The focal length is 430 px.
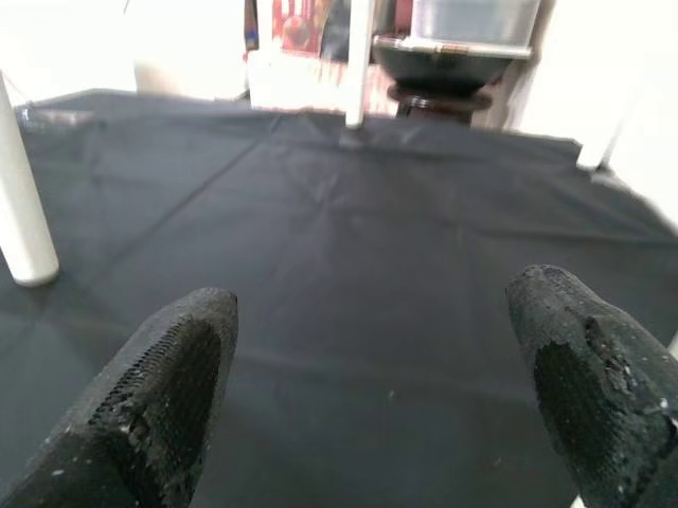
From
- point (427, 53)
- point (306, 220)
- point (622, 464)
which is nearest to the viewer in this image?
point (622, 464)

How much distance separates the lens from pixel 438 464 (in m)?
0.215

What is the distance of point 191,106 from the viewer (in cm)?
79.8

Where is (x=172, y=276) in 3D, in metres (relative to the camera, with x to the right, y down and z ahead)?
(-0.130, 0.022, 0.341)

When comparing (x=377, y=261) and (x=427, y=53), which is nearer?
(x=377, y=261)

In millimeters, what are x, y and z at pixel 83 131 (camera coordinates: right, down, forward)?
(-369, -172, 628)

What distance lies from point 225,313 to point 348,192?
1.374 ft

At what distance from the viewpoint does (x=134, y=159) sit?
1.793 feet

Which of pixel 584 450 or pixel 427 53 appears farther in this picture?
pixel 427 53

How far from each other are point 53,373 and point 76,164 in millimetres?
350

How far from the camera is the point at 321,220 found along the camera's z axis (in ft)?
1.422

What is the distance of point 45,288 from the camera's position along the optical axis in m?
0.316

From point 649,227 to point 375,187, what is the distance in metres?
0.313

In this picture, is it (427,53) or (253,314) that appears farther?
(427,53)

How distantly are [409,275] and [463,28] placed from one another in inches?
32.76

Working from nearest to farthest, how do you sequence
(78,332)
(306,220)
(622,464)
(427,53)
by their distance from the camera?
(622,464) → (78,332) → (306,220) → (427,53)

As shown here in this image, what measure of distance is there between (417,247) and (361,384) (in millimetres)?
175

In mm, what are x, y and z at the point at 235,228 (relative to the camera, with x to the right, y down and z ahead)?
(-96, -20, 413)

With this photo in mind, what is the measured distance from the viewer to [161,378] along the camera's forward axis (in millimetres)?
66

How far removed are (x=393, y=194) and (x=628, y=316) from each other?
43.2 cm

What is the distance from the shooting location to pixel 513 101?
39.39 inches

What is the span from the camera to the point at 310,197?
0.478 metres

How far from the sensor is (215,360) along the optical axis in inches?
3.23
